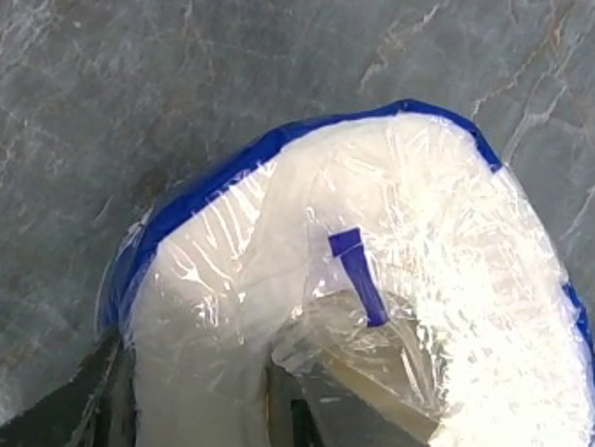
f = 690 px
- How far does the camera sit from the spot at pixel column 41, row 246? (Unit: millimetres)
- From the viewpoint of this photo, the spot at pixel column 41, row 246 is 224mm away.
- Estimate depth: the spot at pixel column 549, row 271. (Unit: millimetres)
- Seen from the camera, the spot at pixel column 549, row 271 lies at a depth of 150mm.
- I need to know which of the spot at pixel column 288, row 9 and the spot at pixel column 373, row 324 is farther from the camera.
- As for the spot at pixel column 288, row 9 and the spot at pixel column 373, row 324, the farther away is the spot at pixel column 288, row 9.
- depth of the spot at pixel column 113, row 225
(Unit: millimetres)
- Measured from the camera, the spot at pixel column 113, row 225 is 231mm away.
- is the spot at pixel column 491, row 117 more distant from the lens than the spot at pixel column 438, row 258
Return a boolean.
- true
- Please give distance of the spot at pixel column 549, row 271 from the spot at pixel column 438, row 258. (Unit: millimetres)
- Taking depth into account, the spot at pixel column 549, row 271 and the spot at pixel column 438, row 258 are 26mm apart.
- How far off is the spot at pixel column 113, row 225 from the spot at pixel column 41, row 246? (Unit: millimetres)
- The Euclidean distance from the spot at pixel column 41, row 246 to the spot at pixel column 113, row 225 measures 25mm.
